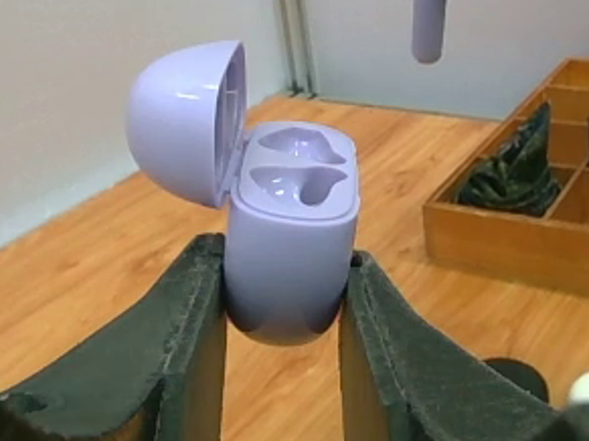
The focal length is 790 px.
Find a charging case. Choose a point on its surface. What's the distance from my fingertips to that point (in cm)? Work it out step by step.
Where the fingertips would meet: pixel (283, 259), depth ≈ 14.9 cm
Charging case: pixel (286, 179), depth ≈ 13.0 cm
Forward = object depth − fingertip depth = 13.0 − 14.9 = -1.9 cm
Right of the fingertips ≈ 0.1 cm
Down from the fingertips ≈ -1.6 cm
Total distance = √(forward² + right² + down²) = √((-1.9)² + 0.1² + (-1.6)²) = 2.5 cm
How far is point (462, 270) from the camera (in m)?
0.575
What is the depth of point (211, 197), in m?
0.122
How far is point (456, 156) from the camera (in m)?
0.756
